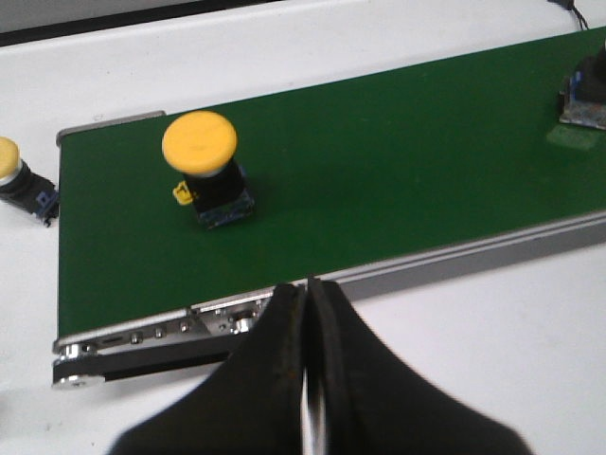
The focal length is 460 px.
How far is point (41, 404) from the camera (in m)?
0.318
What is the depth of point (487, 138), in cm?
32.5
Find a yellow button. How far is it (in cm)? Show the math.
Location: (201, 139)
Endpoints: (162, 142), (236, 142)
Size in the image = 236 − 162 = 74 px
Actual size ≈ 3.8 cm
Depth = focal length × actual size / size in the image = 460 × 3.8 / 74 = 23.6 cm
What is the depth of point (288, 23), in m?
0.484
